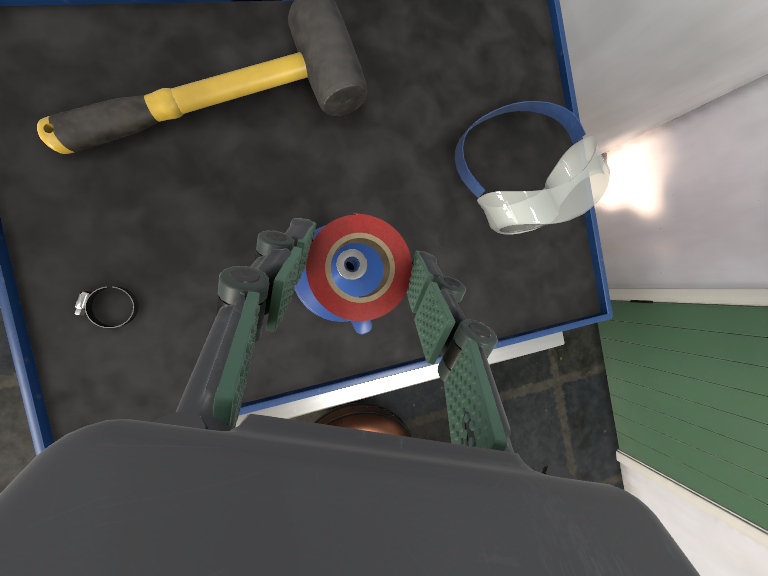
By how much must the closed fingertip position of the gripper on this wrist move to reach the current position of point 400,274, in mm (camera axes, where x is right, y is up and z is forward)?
(22, -2, 15)

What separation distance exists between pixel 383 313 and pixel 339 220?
0.060 meters

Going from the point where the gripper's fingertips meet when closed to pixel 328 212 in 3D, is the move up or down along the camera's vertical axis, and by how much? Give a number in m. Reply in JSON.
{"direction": "up", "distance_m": 0.079}

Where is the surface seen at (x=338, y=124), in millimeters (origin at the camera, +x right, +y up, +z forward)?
(-54, 194, 366)

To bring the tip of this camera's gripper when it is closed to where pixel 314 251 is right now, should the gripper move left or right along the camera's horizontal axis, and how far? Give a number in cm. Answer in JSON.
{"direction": "left", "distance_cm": 2.7}

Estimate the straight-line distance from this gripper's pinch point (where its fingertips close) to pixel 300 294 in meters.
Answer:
0.197

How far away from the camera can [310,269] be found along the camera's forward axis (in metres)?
0.174

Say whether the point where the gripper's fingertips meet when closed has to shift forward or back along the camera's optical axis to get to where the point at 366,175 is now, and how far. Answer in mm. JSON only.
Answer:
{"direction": "forward", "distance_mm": 203}

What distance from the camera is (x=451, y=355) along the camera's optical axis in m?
0.125

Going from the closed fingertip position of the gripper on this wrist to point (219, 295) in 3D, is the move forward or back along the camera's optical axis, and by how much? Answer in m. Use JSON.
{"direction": "back", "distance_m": 0.067}

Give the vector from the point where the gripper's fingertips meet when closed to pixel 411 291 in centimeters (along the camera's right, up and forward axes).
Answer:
(2.8, -1.2, 0.7)

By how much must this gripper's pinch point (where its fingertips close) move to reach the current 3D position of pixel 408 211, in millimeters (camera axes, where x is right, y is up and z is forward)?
(42, 84, 213)

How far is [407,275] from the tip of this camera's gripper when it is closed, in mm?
31

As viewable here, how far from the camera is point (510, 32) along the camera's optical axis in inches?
16.13

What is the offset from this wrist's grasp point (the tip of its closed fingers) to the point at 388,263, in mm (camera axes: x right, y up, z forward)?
(15, 5, 16)

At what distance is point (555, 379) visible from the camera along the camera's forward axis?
1.518 m

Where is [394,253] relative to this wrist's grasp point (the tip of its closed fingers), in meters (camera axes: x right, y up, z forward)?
(0.018, 0.010, 0.014)

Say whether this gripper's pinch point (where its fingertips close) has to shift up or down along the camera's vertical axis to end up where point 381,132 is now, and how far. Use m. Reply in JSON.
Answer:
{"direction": "up", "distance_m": 0.179}

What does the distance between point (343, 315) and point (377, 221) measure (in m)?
0.058

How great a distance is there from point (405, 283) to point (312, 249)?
2.26 inches
